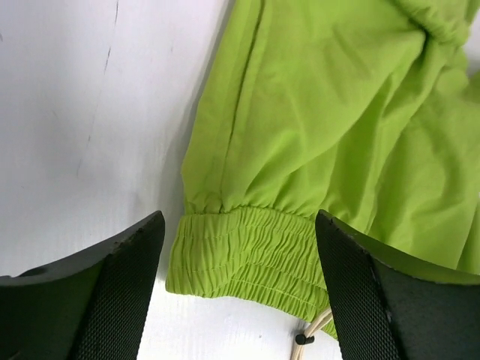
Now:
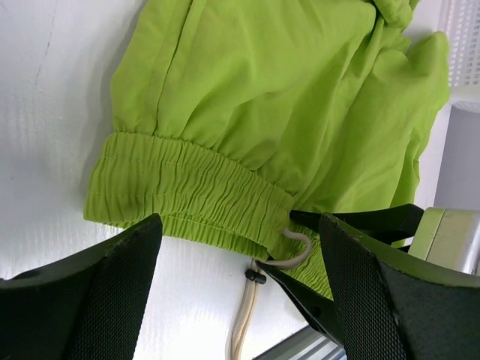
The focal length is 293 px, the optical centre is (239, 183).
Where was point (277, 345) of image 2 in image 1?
out of view
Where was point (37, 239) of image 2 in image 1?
hidden
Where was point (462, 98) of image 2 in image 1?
out of view
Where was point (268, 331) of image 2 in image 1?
out of view
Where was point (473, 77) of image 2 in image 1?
out of view
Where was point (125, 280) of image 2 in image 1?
on the gripper
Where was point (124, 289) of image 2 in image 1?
on the gripper
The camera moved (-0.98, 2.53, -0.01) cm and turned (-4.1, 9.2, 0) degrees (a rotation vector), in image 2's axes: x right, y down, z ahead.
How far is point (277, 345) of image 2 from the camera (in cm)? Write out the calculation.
In image 1: out of view, so can't triangulate
Depth by eye ≈ 33.0 cm
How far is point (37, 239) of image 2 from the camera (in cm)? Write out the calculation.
In image 1: hidden, so can't triangulate
Depth by eye ≈ 15.2 cm
